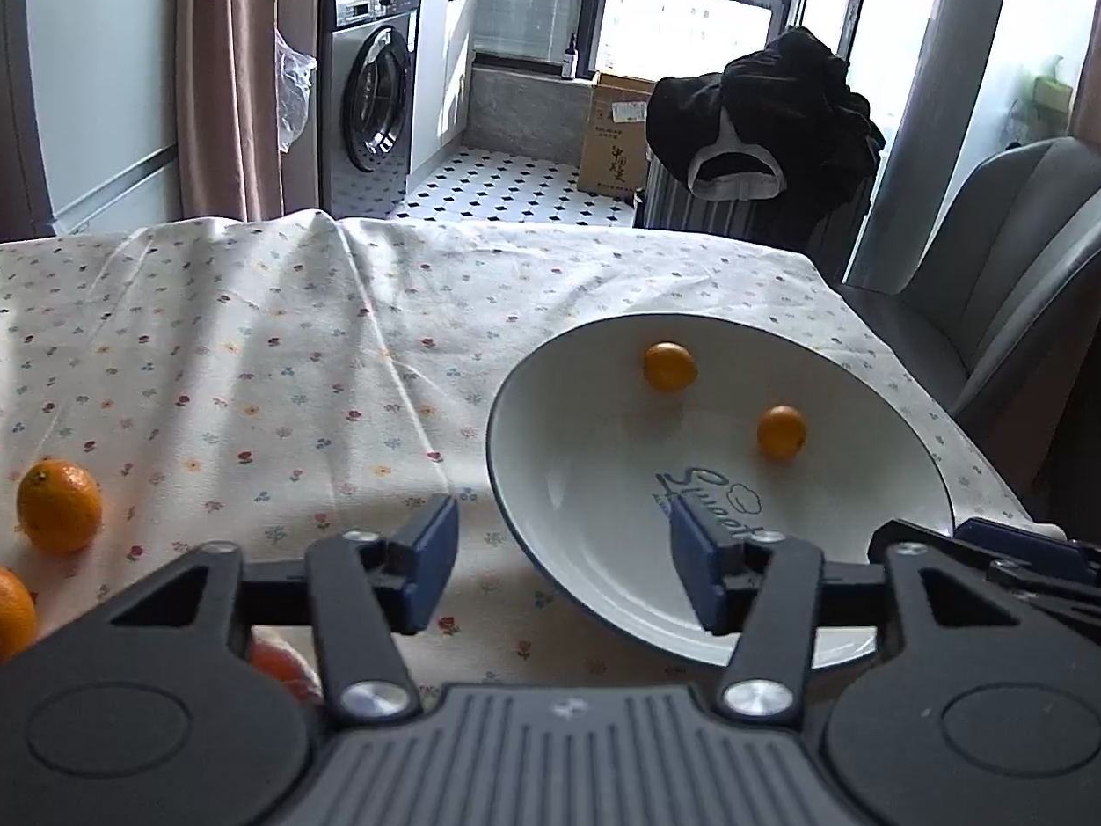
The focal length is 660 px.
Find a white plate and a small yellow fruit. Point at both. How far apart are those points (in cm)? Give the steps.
White plate: pixel (586, 449), depth ≈ 29.3 cm
Small yellow fruit: pixel (782, 430), depth ≈ 30.4 cm
Gap in the image plane ≈ 9.6 cm
Depth gap = 30.4 − 29.3 = 1.1 cm
Total distance = √(gap in the image plane² + depth gap²) = √(9.6² + 1.1²) = 9.7 cm
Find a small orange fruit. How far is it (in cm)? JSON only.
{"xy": [58, 497], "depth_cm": 19.3}
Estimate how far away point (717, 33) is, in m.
2.474
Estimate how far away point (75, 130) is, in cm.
72.0
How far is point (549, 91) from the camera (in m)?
2.564
